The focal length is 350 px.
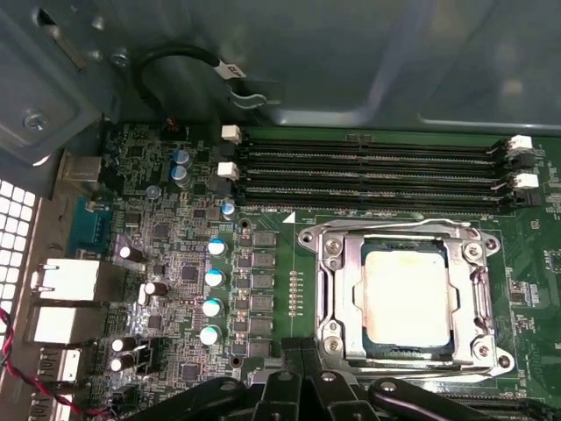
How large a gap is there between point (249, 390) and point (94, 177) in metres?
0.118

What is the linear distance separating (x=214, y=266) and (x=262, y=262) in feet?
0.082

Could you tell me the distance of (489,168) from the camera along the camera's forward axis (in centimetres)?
18.3

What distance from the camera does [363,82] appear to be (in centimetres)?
16.0

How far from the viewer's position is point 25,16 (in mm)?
100

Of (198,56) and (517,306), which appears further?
(517,306)

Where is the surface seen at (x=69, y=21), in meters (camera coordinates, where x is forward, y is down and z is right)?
(0.115, -0.064, -0.070)

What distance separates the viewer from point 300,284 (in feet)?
0.563

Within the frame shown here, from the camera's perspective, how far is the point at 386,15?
4.84 inches

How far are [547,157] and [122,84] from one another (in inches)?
8.78

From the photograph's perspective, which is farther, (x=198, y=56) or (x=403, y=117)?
(x=403, y=117)

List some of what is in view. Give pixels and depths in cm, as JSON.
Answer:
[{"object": "cpu", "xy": [408, 294], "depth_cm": 16.3}]

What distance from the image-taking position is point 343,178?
18.3 centimetres

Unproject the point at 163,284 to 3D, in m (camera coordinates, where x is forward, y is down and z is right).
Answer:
(0.168, 0.034, -0.056)

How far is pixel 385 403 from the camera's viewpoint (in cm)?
9.6

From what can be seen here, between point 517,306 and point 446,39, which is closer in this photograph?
point 446,39

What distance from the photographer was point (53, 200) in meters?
0.154
